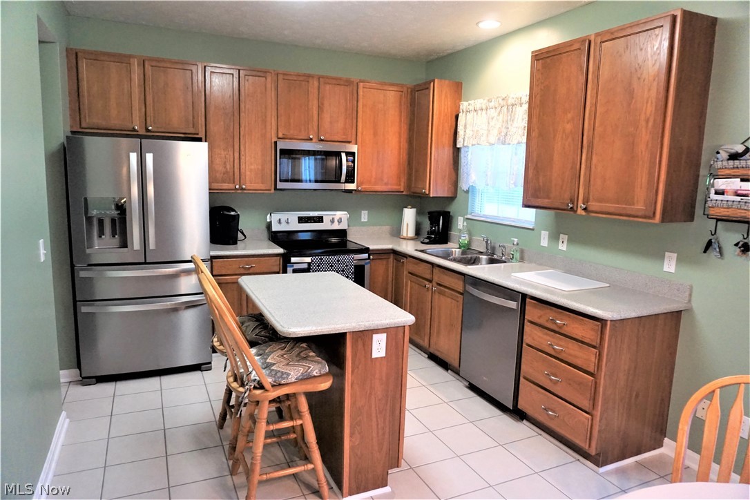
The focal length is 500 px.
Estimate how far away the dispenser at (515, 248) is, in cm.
392.1
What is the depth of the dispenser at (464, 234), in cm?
456.9
